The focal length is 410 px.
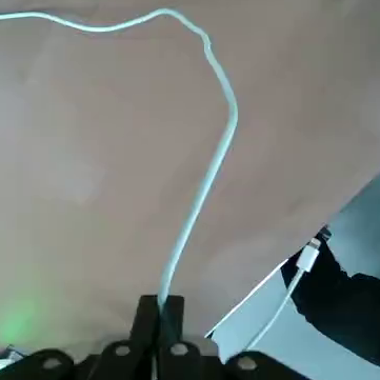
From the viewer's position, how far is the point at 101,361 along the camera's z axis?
0.341 feet

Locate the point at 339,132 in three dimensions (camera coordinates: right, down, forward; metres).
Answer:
(0.152, -0.059, 0.415)

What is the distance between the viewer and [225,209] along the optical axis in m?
0.46

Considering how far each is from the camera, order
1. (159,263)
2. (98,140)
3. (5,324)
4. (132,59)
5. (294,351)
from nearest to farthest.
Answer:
1. (132,59)
2. (98,140)
3. (159,263)
4. (5,324)
5. (294,351)

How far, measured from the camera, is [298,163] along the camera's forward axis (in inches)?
16.98

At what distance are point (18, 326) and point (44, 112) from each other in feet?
1.00

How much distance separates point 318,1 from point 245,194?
0.20m

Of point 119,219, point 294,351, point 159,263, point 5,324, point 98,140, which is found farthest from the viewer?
point 294,351

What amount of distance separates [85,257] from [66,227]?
47 millimetres

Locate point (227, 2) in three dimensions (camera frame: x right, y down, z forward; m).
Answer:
(0.032, -0.165, 0.356)

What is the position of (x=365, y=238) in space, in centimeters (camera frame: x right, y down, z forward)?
(56.7, 15.6, 132.1)

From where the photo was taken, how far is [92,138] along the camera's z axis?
1.362 ft

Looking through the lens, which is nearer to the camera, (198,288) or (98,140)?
(98,140)

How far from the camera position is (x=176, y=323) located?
0.419 feet

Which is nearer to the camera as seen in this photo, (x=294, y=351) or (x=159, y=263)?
(x=159, y=263)

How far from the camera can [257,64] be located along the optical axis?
383mm

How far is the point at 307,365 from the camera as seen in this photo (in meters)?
1.58

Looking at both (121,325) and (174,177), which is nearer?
(174,177)

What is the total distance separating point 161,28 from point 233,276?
0.30m

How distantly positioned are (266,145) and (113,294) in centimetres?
26.6

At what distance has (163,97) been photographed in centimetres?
39.6

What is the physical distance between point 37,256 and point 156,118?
8.88 inches

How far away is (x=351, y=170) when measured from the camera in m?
0.43
